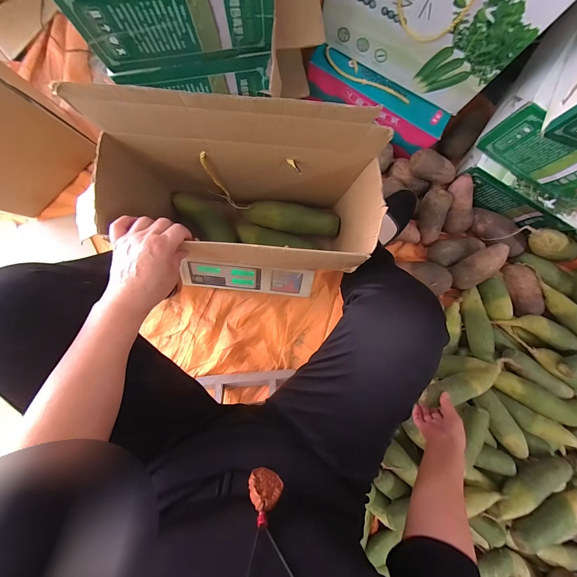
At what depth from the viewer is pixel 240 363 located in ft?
2.354

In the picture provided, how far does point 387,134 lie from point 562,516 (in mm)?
835

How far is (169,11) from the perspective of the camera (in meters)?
0.347

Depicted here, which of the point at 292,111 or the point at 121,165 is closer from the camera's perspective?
the point at 292,111

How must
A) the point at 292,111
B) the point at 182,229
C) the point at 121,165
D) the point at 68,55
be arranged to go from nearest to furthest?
1. the point at 292,111
2. the point at 182,229
3. the point at 121,165
4. the point at 68,55

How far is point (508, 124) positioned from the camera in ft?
1.684

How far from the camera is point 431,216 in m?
0.660

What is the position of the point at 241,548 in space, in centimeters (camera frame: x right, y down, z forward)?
(-3.7, 20.3, 20.5)

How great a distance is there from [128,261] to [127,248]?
1.6 cm

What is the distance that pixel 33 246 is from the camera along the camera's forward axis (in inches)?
27.93

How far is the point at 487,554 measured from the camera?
65.2 cm

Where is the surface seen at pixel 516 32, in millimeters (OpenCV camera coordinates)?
(360, -405, 415)

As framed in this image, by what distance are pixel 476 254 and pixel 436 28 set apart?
0.479 meters

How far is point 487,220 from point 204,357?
84.1cm

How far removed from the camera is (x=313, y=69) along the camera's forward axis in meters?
0.590

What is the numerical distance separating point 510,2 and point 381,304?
0.497 metres

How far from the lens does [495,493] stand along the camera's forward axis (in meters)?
0.586

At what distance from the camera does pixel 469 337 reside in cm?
67.9

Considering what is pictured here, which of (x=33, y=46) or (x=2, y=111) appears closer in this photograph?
(x=2, y=111)

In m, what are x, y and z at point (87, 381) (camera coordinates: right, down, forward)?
(-0.201, 0.094, 0.264)

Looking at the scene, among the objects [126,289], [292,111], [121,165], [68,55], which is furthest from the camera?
[68,55]

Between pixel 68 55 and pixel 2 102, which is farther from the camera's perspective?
pixel 68 55

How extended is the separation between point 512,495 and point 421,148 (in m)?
0.806
